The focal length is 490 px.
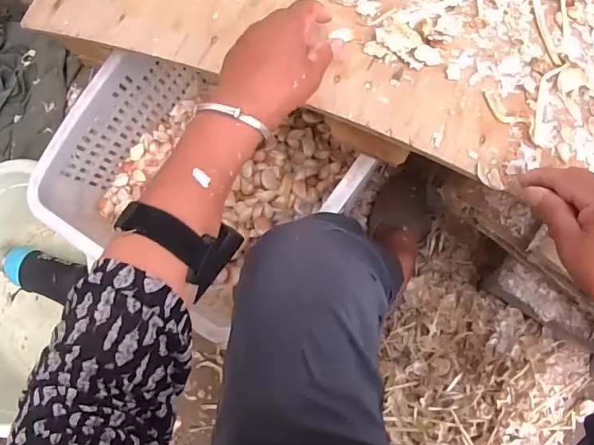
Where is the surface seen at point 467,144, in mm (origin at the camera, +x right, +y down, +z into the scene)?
(142, -70, 396)

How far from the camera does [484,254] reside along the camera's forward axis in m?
0.742

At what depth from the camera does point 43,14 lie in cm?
49.8

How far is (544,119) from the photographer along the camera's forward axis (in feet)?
1.274

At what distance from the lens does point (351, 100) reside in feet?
1.375

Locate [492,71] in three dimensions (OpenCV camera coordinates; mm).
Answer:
(171, -143, 402)

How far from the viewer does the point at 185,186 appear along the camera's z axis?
1.035 ft

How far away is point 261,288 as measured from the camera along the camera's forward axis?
368 mm

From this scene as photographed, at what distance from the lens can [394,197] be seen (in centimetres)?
80.9

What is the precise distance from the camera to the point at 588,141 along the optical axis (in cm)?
37.9

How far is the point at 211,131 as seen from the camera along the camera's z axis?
12.71 inches

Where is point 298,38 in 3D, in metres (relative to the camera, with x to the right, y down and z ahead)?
(0.000, -0.139, 0.350)
